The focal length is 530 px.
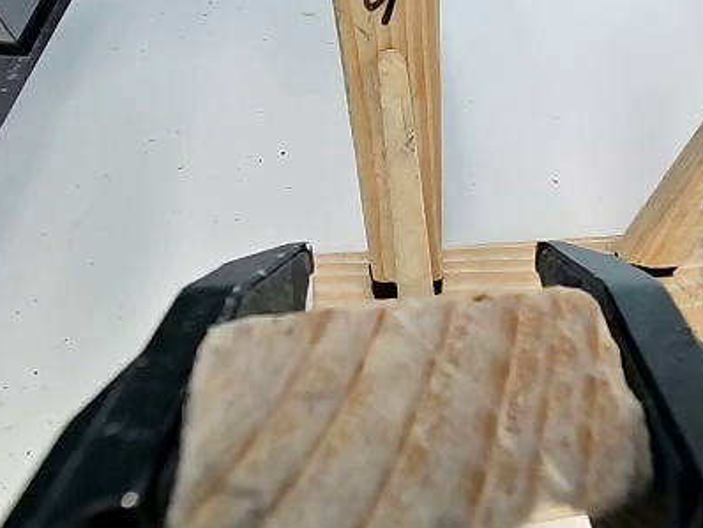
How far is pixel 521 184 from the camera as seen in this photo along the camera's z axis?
0.35 metres

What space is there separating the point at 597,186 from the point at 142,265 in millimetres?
289

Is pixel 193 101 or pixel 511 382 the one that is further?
pixel 193 101

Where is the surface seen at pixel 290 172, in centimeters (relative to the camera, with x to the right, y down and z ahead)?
(-3.9, -6.1, 35.7)

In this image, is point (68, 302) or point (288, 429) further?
point (68, 302)

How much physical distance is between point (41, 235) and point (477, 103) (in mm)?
297

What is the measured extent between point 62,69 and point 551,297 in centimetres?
44.5

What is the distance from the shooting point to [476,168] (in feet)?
1.17

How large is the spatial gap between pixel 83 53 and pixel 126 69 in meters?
0.04

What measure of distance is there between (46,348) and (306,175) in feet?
0.56

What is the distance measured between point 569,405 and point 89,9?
51.4 centimetres

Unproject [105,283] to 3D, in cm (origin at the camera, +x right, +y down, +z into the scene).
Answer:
(-13.3, 1.0, 31.3)

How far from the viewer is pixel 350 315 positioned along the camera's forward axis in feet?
0.22

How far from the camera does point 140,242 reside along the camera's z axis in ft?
1.07

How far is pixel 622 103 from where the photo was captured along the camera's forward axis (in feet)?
1.28

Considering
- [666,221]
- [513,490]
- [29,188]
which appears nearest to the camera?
[513,490]

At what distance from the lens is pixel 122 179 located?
35.5cm

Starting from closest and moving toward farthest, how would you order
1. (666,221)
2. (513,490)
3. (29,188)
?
(513,490) → (666,221) → (29,188)

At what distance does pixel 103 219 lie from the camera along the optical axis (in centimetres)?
33.7

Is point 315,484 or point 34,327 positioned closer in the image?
point 315,484

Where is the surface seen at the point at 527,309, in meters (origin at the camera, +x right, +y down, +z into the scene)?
(0.022, 0.006, 0.064)

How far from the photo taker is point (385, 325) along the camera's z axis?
0.06 m

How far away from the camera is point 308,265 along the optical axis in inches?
3.98
